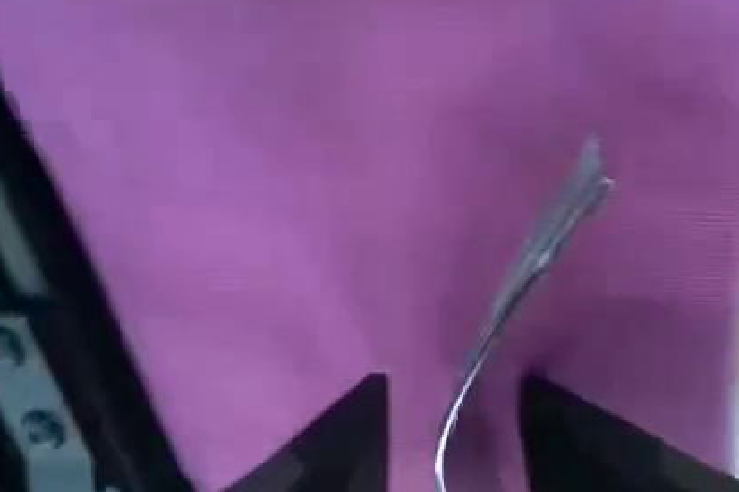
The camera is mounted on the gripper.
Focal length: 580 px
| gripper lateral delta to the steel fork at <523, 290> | Right: 1 cm |
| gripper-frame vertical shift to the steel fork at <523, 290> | Up: 2 cm |
